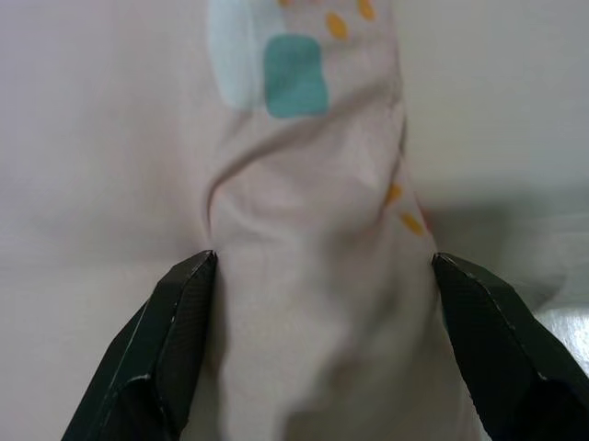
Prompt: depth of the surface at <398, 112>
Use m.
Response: 0.122 m, roughly.

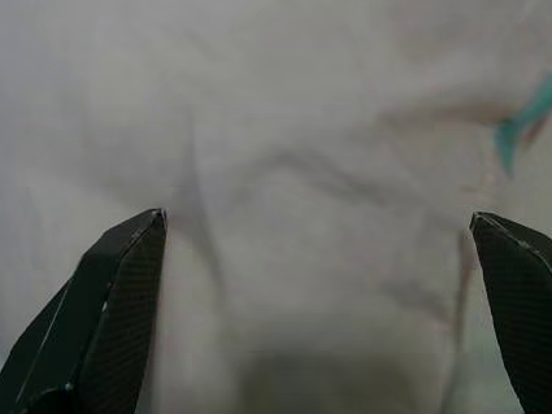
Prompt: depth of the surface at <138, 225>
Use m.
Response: 0.097 m, roughly.

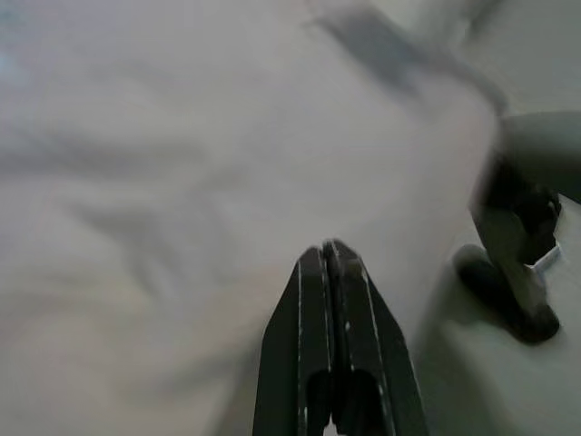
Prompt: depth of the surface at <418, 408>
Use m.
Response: 0.061 m, roughly.

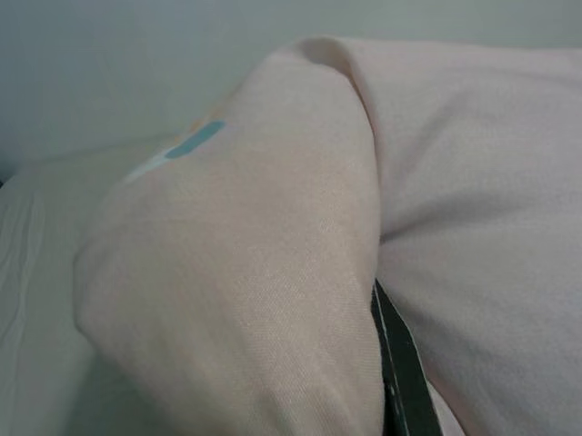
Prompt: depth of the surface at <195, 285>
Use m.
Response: 0.064 m, roughly.

